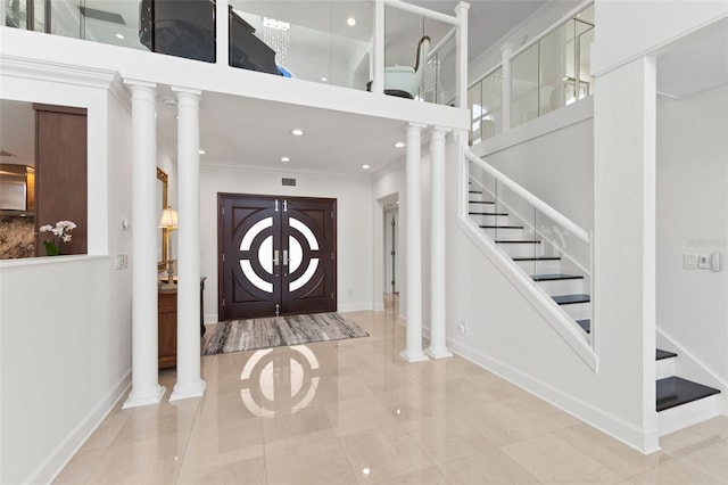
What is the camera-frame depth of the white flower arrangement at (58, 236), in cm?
239.3
